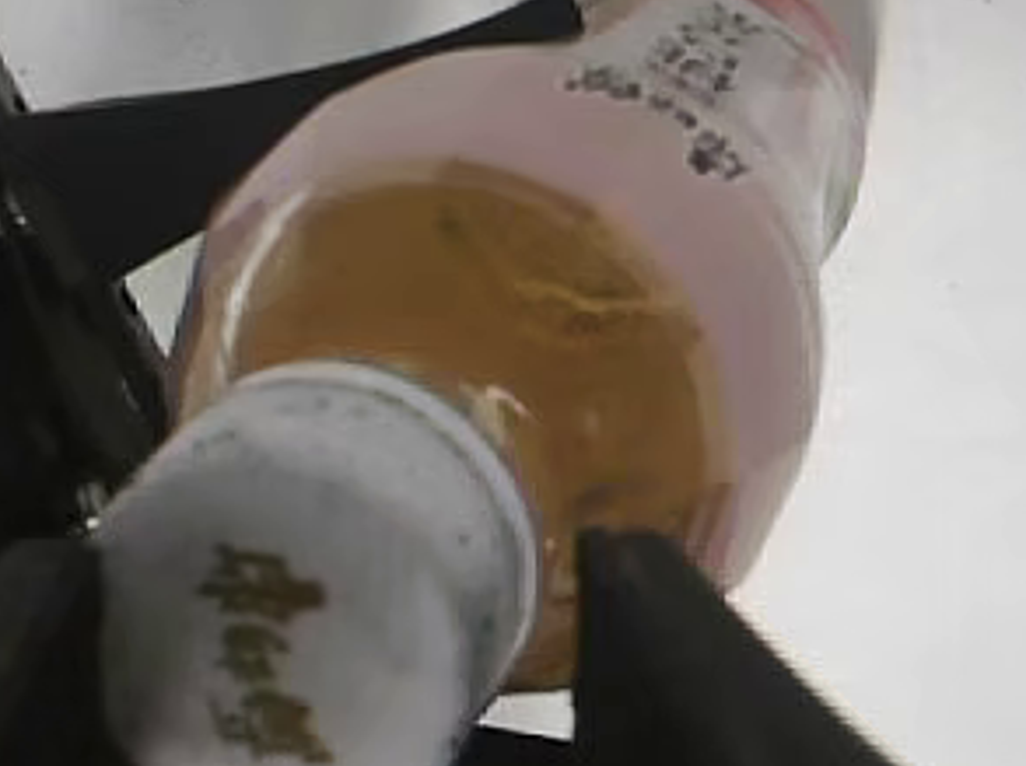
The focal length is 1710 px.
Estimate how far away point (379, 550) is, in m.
0.103
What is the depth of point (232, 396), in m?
0.114
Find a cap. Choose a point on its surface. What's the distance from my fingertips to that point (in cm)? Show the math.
Where the fingertips would meet: at (338, 667), depth ≈ 12.1 cm
Cap: at (316, 645), depth ≈ 10.5 cm
Ahead = object depth − fingertip depth = 10.5 − 12.1 = -1.6 cm
Right of the fingertips ≈ -0.1 cm
Down from the fingertips ≈ -0.5 cm
Total distance = √(ahead² + right² + down²) = √((-1.6)² + (-0.1)² + (-0.5)²) = 1.7 cm
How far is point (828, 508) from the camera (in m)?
0.322
